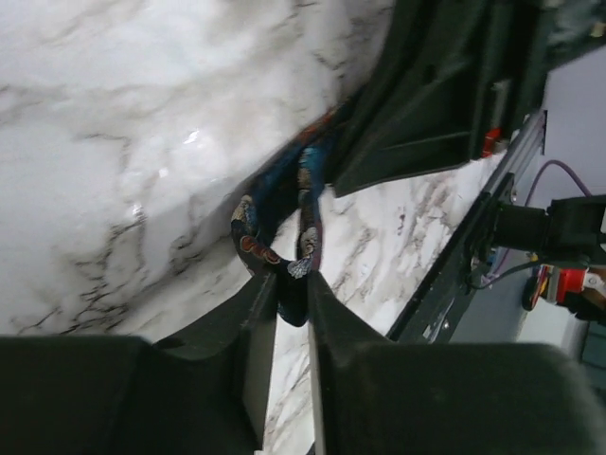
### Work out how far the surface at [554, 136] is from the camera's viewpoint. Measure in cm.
70.5

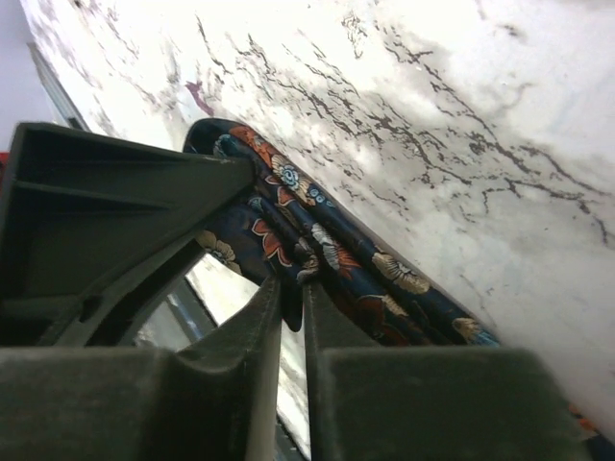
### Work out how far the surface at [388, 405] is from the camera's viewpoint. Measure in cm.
3.1

